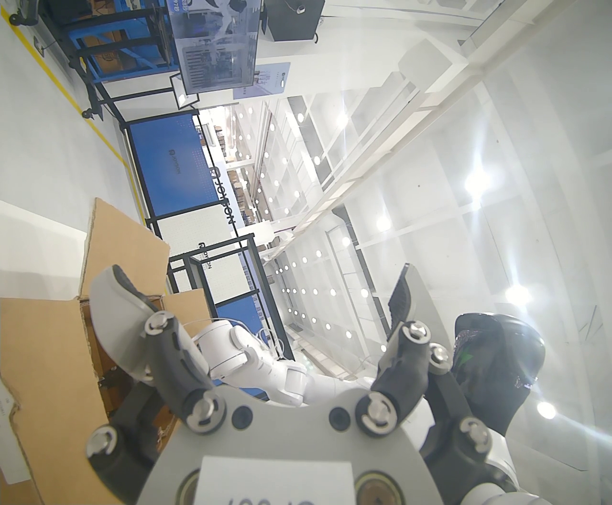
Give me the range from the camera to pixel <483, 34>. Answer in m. 3.472 m.
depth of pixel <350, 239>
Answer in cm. 626.0 cm.
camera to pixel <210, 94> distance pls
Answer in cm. 317.2 cm.
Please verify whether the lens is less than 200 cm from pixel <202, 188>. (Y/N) N.
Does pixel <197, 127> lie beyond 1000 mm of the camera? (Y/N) Y.
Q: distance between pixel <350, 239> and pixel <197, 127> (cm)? 439.1 cm.
